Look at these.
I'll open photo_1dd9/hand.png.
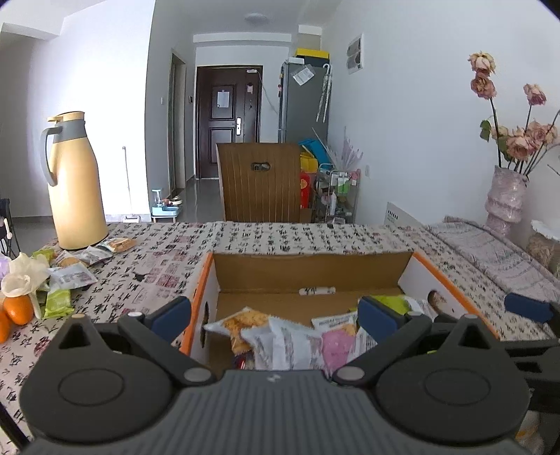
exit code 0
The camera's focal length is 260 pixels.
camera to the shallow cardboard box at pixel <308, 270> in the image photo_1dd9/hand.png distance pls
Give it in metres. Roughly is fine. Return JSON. {"estimate_m": 0.4}
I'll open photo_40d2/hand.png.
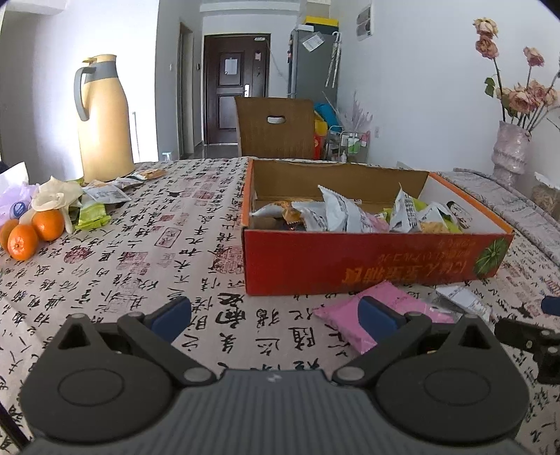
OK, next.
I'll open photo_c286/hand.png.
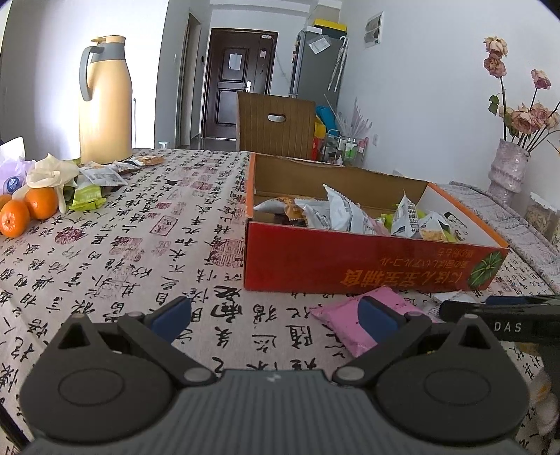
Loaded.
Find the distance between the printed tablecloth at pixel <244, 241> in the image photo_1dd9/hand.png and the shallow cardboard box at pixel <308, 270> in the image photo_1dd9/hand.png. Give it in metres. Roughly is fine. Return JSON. {"estimate_m": 0.2}
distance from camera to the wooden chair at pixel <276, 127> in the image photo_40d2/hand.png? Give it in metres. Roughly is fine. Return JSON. {"estimate_m": 1.1}
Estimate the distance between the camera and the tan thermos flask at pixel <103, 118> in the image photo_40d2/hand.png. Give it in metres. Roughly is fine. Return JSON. {"estimate_m": 0.5}
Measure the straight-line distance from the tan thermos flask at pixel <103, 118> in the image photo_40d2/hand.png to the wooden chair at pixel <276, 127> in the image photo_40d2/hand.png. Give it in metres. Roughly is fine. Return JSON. {"estimate_m": 0.8}
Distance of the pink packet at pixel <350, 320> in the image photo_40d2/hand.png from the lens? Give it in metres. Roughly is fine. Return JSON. {"estimate_m": 0.2}
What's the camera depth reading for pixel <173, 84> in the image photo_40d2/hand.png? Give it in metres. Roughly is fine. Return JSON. {"estimate_m": 2.7}
